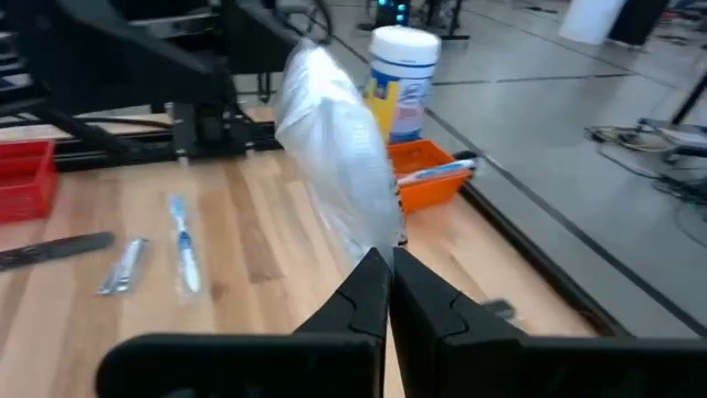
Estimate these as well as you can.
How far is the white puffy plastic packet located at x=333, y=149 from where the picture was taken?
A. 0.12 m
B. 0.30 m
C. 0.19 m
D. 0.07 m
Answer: A.
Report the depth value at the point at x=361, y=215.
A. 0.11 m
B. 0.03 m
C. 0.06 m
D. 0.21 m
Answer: A.
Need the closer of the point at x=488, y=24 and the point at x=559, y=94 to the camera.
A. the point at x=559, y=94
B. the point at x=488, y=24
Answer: A.
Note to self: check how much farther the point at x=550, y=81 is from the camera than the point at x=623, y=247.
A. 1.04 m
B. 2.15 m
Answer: B.
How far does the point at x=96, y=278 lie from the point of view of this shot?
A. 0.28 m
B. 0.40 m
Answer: B.
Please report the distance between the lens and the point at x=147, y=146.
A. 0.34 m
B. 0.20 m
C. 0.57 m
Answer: C.
